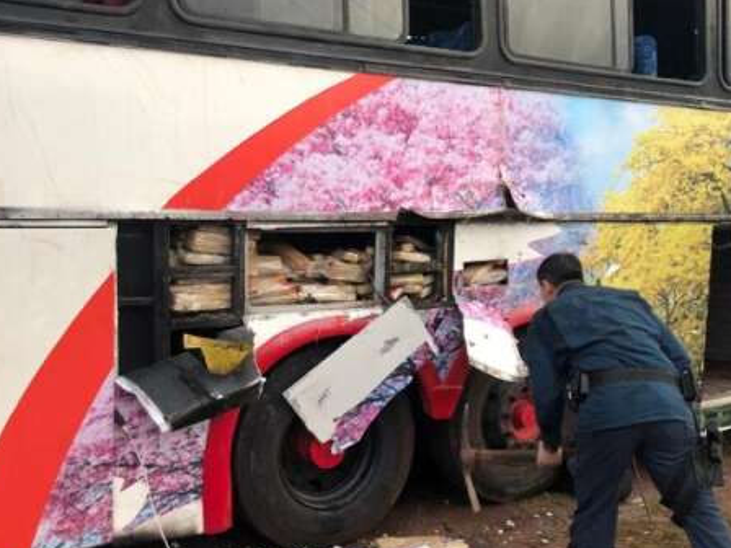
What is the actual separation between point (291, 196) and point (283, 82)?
0.47 m

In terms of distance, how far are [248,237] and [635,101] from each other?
8.24ft

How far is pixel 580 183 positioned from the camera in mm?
4730

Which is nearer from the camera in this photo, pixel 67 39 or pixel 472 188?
pixel 67 39

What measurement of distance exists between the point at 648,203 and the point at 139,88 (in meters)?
3.03

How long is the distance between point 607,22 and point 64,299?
3314mm

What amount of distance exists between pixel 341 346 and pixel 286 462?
2.03ft

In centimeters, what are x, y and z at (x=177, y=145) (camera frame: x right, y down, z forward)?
(-73, -50, 340)

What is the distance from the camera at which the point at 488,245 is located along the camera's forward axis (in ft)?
14.5

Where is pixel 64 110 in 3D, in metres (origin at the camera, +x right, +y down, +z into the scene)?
(-1.08, -0.59, 3.14)

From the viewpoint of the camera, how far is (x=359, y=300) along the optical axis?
409 centimetres

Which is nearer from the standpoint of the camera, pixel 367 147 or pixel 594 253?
pixel 367 147

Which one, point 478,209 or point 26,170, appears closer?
point 26,170

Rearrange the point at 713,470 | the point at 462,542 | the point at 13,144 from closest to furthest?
the point at 13,144, the point at 713,470, the point at 462,542

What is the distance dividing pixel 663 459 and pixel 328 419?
1394 mm

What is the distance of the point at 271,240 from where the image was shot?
3953mm

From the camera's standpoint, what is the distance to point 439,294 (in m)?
4.29

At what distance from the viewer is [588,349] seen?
3.55 meters

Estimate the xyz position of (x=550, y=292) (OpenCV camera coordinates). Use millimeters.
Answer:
(805, 83, 3894)

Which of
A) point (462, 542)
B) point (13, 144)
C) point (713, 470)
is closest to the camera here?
point (13, 144)

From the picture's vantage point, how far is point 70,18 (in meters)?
3.16

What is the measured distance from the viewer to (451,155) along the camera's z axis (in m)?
4.23

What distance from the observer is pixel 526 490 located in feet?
16.0
